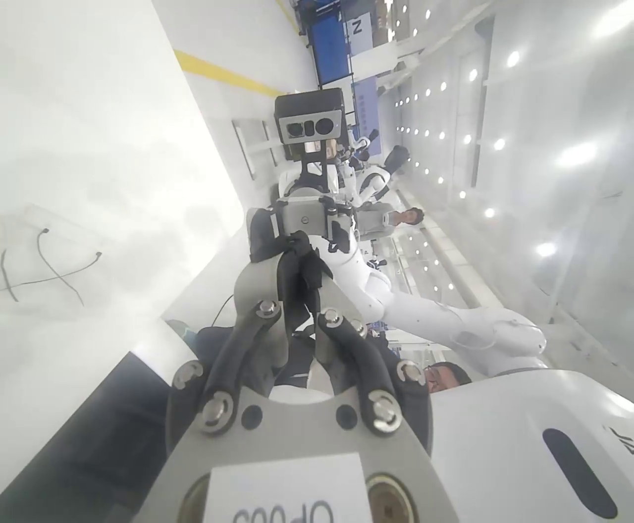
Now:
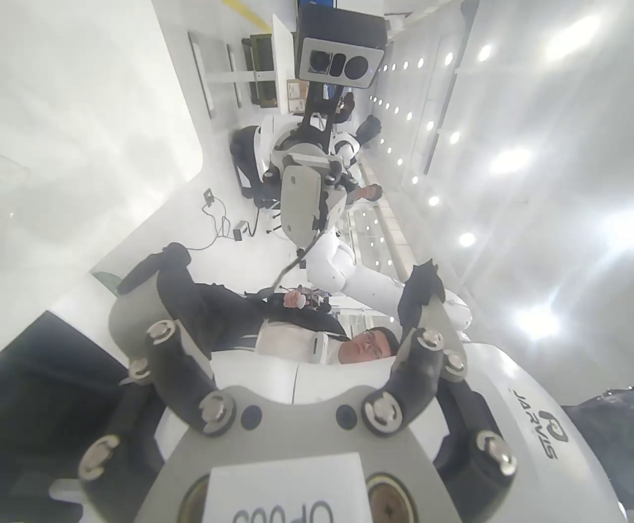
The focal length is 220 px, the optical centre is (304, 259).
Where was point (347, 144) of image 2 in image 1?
[377, 176]
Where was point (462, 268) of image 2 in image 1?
[550, 283]
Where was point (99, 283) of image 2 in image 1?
[170, 329]
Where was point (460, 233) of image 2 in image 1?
[535, 243]
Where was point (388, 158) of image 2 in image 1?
[427, 179]
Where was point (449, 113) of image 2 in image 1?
[487, 122]
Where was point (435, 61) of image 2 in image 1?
[459, 80]
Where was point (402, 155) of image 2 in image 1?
[442, 173]
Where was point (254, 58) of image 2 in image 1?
hidden
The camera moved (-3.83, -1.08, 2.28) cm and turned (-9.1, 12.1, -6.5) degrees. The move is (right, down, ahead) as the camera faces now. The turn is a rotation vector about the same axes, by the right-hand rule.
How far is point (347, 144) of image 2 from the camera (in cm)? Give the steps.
Same point in image 1: (377, 176)
Lens distortion: small
Without the rotation = (377, 176) rotated by (9.1, -12.1, 6.5) degrees = (342, 145)
Disparity in x = 342 − 347 = -5 px, too small to triangulate
Depth ≈ 202.4 cm
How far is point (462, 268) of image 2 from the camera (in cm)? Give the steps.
Same point in image 1: (550, 283)
Lens distortion: small
Without the rotation = (550, 283) rotated by (9.1, -12.1, 6.5) degrees = (461, 267)
Disparity in x = 461 − 462 = -1 px, too small to triangulate
Depth ≈ 474.1 cm
